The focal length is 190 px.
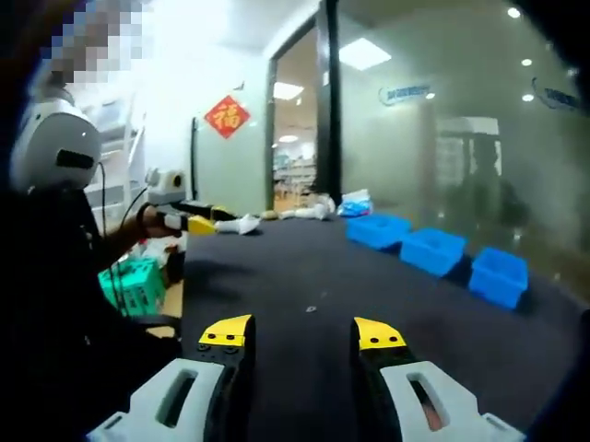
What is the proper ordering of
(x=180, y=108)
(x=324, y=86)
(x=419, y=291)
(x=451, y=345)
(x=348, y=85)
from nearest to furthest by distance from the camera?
(x=451, y=345) < (x=419, y=291) < (x=348, y=85) < (x=324, y=86) < (x=180, y=108)

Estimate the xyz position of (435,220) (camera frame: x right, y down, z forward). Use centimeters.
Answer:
(44.1, -2.2, 55.0)

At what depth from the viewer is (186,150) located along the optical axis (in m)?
1.42

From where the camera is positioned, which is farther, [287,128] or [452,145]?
[287,128]

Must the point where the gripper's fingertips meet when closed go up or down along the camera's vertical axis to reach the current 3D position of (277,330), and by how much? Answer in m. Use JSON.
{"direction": "down", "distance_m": 0.064}

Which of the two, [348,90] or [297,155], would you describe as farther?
[297,155]

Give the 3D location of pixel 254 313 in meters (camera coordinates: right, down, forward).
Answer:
(-0.064, 0.112, 0.230)

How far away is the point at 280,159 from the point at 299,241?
4.778 ft

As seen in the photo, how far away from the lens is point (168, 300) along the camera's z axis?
1232 mm

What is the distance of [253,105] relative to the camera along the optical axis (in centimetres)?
154.5

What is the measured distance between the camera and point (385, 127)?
0.66 metres

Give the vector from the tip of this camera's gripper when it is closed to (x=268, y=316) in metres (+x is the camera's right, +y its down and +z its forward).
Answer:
(-0.056, 0.058, 0.098)

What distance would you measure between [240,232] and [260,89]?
168.9 centimetres

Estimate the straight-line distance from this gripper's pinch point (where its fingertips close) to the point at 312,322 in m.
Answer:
0.11

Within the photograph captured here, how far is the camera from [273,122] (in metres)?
1.68

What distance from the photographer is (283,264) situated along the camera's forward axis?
369 mm

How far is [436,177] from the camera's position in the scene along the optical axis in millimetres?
521

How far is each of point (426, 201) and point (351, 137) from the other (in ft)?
1.57

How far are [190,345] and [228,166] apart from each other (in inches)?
67.40

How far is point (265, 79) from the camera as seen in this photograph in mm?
1509

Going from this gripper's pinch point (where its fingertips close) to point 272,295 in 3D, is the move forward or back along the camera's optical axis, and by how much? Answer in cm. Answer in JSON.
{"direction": "forward", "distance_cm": 14.4}

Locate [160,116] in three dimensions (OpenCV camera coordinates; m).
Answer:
(-1.317, -1.020, 1.214)

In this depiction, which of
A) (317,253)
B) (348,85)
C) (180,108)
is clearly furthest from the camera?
(180,108)

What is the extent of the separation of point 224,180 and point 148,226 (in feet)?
4.90

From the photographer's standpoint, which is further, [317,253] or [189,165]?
[189,165]

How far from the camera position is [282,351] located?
172 mm

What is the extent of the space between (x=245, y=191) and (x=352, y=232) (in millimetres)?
1463
